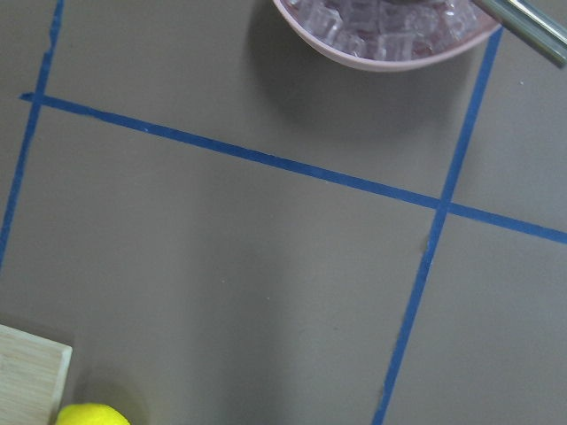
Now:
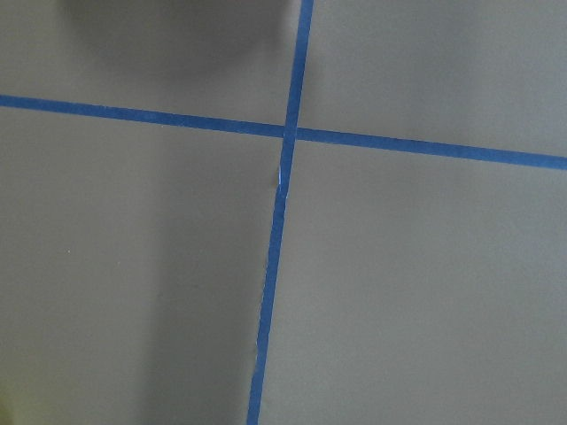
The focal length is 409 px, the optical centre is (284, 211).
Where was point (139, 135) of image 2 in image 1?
[304, 187]
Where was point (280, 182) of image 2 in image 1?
[427, 249]
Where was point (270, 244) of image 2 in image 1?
[410, 302]
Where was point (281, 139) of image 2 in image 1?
[434, 210]
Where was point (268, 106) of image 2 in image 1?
[427, 179]
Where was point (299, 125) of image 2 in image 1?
[452, 200]
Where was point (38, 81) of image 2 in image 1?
[215, 122]
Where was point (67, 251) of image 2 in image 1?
[222, 281]
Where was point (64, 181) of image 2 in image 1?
[228, 217]
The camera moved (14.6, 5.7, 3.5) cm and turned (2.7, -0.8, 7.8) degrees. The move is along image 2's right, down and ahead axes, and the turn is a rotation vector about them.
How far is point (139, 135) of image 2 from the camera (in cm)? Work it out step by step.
Match in image 1: (304, 187)
Lens distortion: small
With the camera's turn undone = (304, 187) rotated by (-2.7, 0.8, -7.8) degrees = (308, 203)
Parallax in x = 308 − 139 = 169 px
Pixels from centre = 308 − 284 = 24 px
Depth = (focal length × move right − pixels from centre × move ahead) / parallax = (409 × 14.6 − 24 × 3.5) / 169 = (5971.4 − 84) / 169 = 5887.4 / 169 = 34.8 cm
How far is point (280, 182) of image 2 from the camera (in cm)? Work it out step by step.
Match in image 1: (427, 249)
Lens distortion: small
With the camera's turn undone = (427, 249) rotated by (-2.7, 0.8, -7.8) degrees = (439, 248)
Parallax in x = 439 − 280 = 159 px
Pixels from centre = 439 − 284 = 155 px
Depth = (focal length × move right − pixels from centre × move ahead) / parallax = (409 × 14.6 − 155 × 3.5) / 159 = (5971.4 − 542.5) / 159 = 5428.9 / 159 = 34.1 cm
